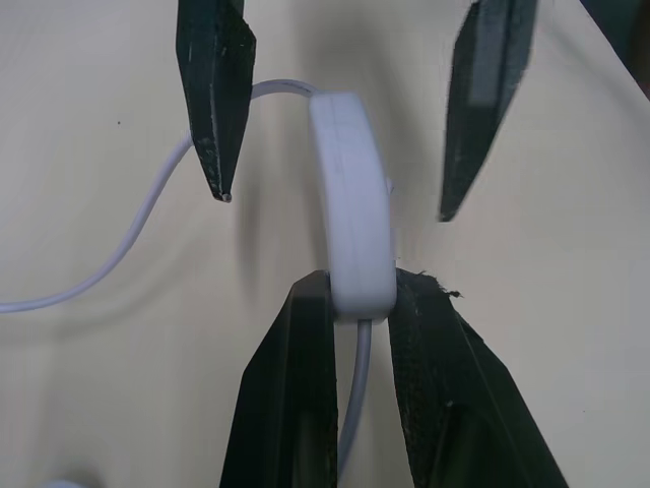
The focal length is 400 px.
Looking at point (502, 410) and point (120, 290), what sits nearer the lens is point (502, 410).
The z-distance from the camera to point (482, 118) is four inches.
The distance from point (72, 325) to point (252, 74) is five inches.
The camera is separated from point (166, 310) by seven inches.
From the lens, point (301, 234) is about seven inches away.
